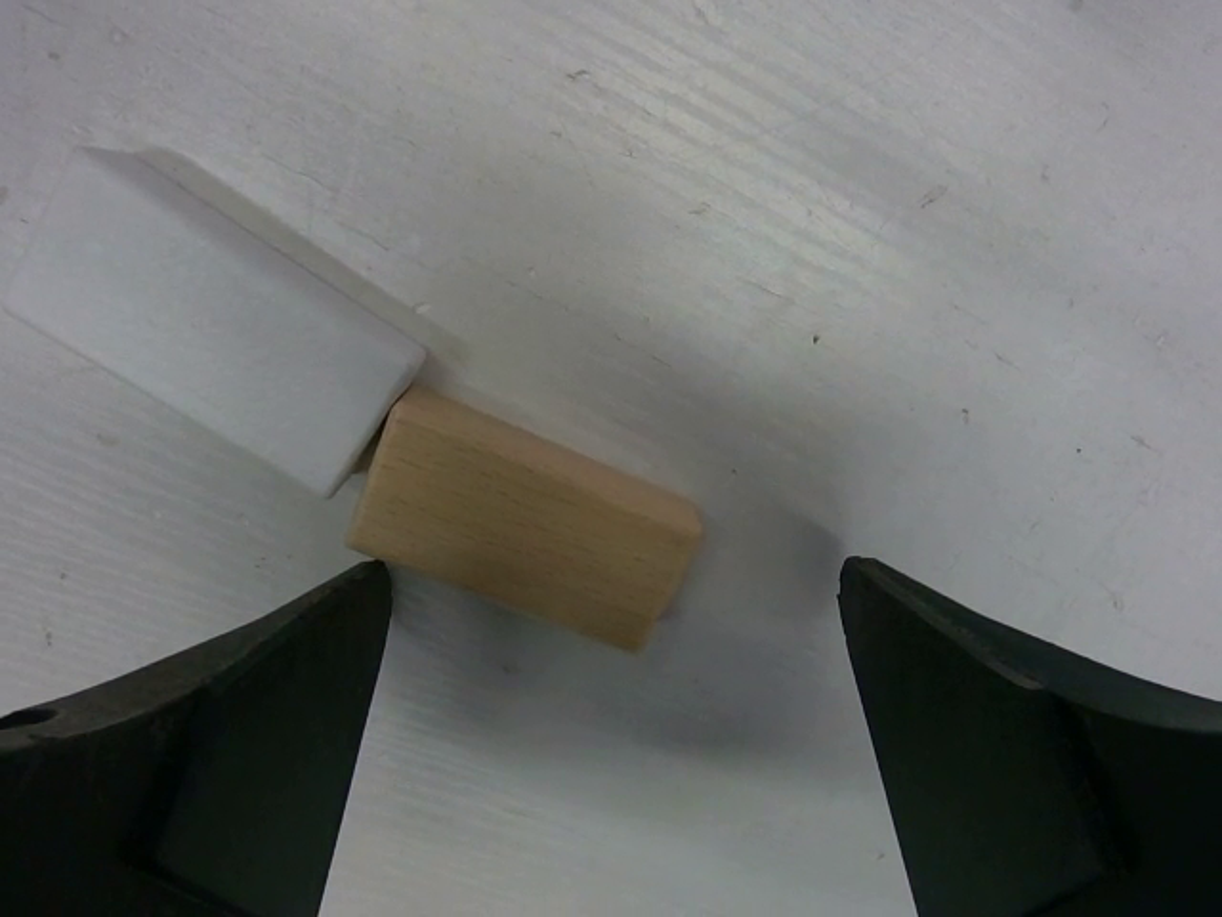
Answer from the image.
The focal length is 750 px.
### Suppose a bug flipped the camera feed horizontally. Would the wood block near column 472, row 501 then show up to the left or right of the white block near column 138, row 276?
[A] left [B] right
[A]

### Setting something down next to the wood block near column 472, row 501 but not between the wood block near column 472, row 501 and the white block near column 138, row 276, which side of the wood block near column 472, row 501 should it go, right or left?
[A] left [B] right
[B]

